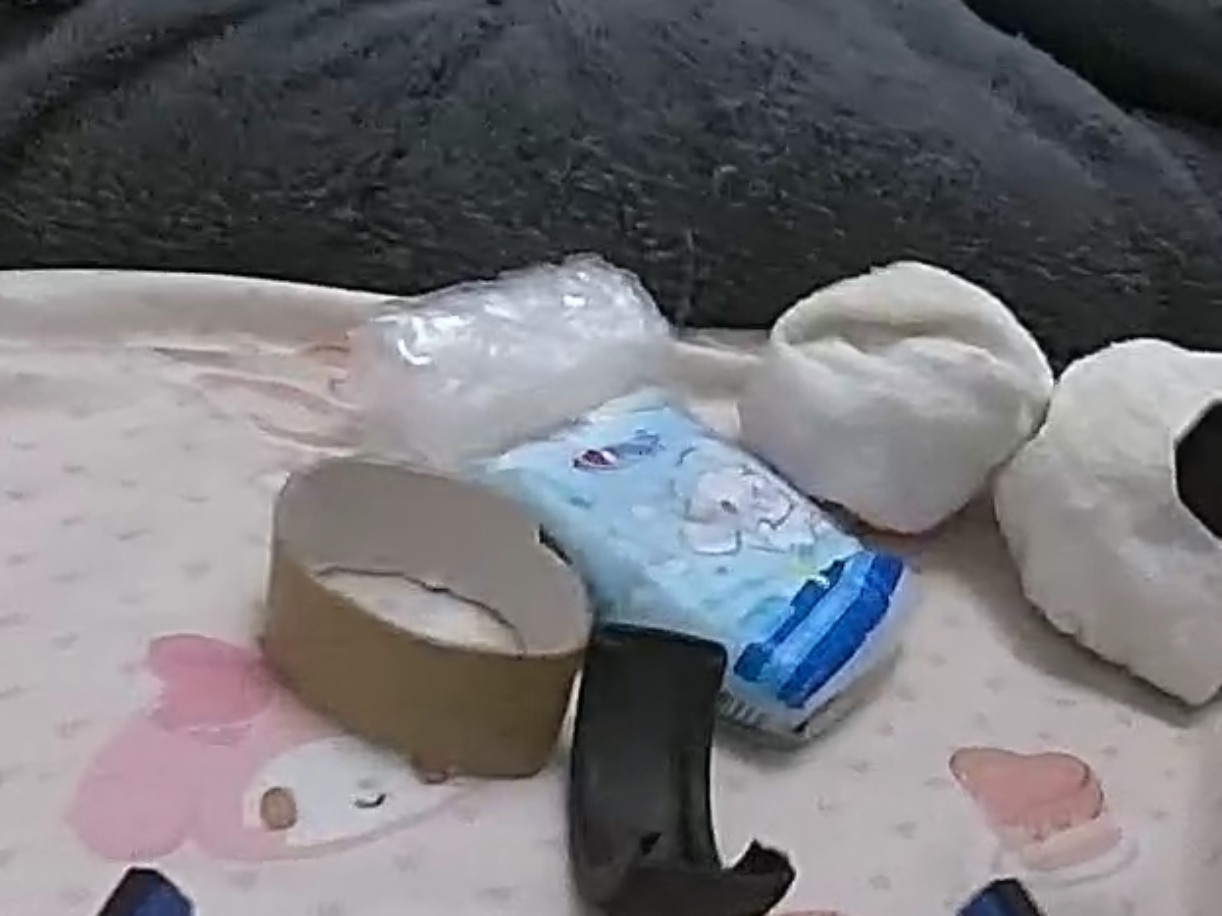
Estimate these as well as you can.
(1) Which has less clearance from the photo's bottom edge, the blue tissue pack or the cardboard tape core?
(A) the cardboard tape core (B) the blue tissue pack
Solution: (A)
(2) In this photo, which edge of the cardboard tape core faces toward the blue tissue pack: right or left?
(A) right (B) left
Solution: (A)
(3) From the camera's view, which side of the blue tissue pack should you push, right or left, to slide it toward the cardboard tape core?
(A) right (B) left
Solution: (A)
